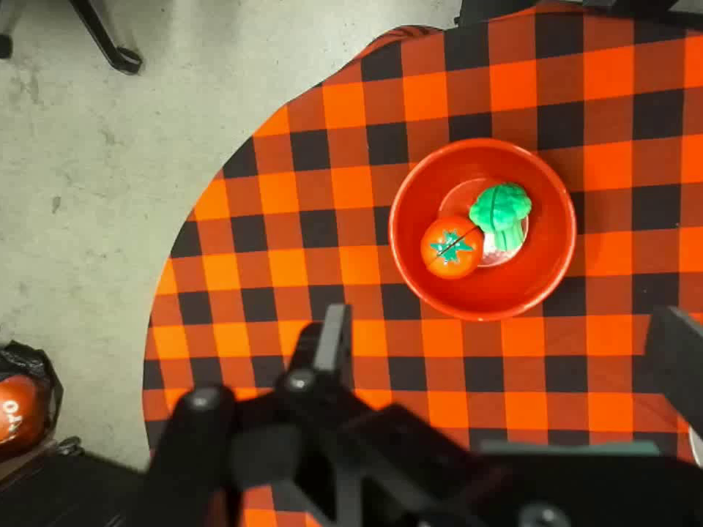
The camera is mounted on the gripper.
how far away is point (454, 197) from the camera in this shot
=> 54.8 centimeters.
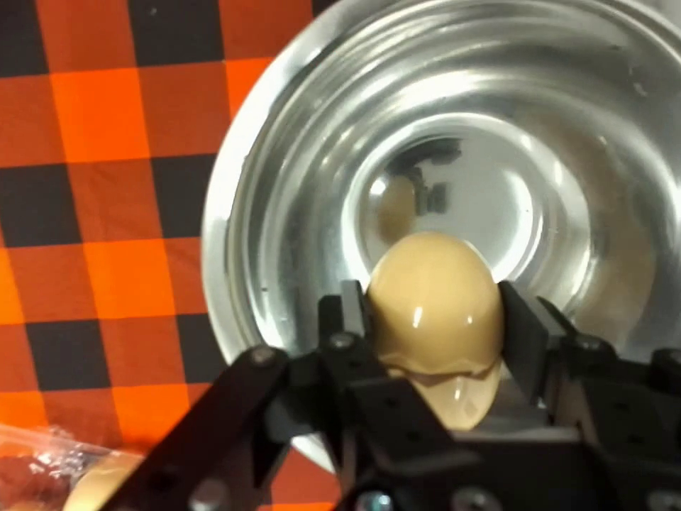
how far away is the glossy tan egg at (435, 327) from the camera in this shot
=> 15.0 centimeters.
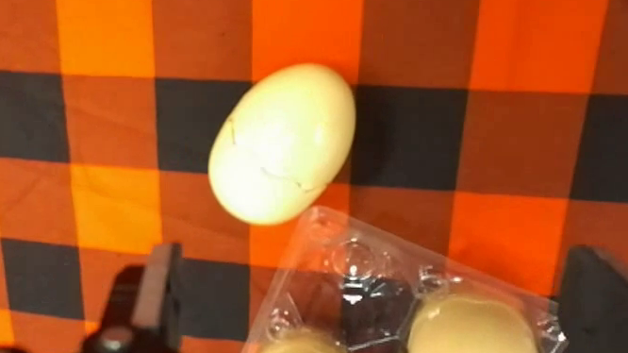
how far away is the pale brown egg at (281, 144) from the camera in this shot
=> 23.5 centimeters.
